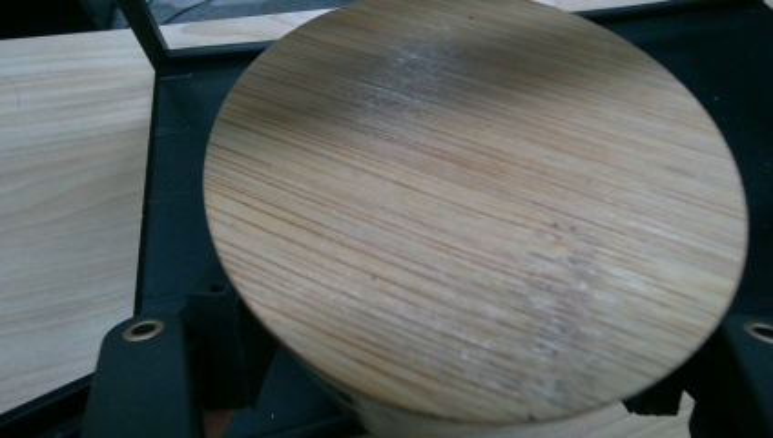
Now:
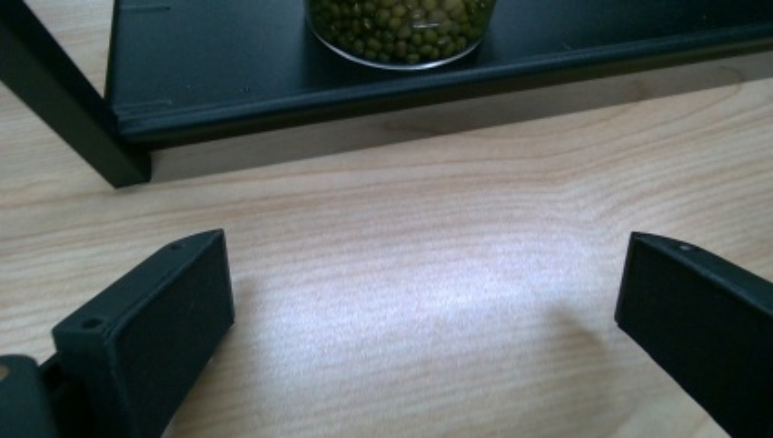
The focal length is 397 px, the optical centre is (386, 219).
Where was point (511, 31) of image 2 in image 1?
hidden
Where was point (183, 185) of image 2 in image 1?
out of view
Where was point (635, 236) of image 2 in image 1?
on the gripper
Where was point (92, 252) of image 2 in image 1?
out of view
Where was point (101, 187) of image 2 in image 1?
out of view
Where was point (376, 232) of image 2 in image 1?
out of view
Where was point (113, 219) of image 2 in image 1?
out of view
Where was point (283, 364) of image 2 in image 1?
out of view
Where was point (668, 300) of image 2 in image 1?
on the gripper
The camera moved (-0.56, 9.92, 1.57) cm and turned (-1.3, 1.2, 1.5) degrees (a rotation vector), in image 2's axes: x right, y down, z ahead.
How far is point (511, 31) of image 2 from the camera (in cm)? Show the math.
Same point in image 1: hidden, so can't triangulate
Depth by eye ≈ 13.7 cm
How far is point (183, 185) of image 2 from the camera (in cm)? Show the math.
Same point in image 1: out of view, so can't triangulate
Depth by eye ≈ 11.4 cm
